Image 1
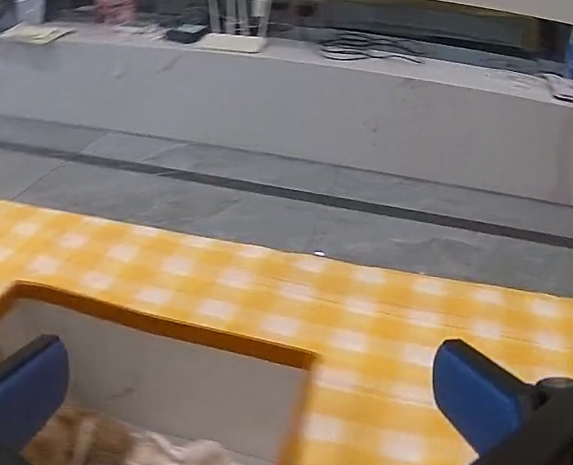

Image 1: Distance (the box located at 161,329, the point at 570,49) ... 1.7 m
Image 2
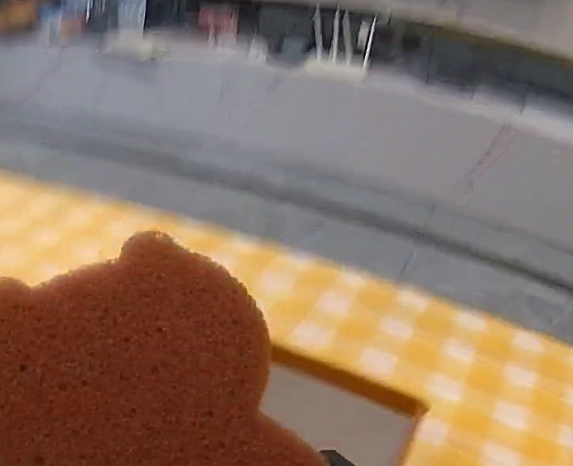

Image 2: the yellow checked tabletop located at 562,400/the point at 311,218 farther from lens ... The point at 311,218
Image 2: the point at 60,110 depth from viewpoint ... 2.1 m
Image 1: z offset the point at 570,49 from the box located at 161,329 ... 1.3 m
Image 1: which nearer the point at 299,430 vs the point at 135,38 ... The point at 299,430
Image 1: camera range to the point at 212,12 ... 1.8 m
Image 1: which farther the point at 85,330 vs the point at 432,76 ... The point at 432,76
